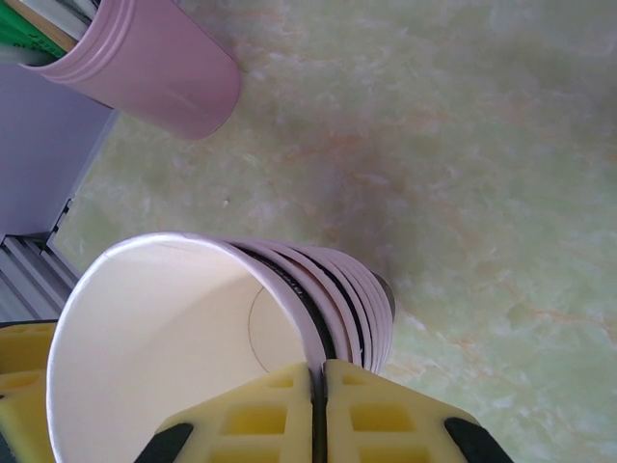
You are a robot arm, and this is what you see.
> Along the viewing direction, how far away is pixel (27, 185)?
About 47.1 cm from the camera.
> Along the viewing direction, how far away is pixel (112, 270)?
About 11.2 cm from the camera.
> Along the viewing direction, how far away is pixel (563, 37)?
About 28.0 cm from the camera.
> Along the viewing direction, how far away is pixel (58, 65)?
About 24.6 cm from the camera.
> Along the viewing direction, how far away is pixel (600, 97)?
About 26.9 cm from the camera.
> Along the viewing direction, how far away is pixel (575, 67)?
About 27.6 cm from the camera.
